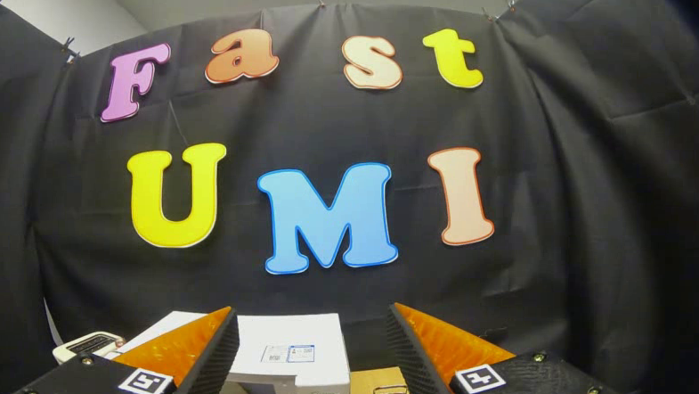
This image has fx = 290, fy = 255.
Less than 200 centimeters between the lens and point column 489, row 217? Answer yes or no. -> yes
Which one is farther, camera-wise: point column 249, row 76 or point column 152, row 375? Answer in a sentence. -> Of point column 249, row 76 and point column 152, row 375, the one sitting further away is point column 249, row 76.
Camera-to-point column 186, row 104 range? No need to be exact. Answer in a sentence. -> The z-distance from the camera to point column 186, row 104 is 68 centimeters.
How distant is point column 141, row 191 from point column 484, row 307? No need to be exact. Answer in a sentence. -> Measured in 3D, the distance from point column 484, row 307 to point column 141, row 191 is 106 centimeters.
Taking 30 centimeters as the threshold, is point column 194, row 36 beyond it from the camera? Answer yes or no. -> yes
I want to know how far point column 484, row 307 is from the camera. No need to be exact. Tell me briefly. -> Point column 484, row 307 sits 73 centimeters from the camera.
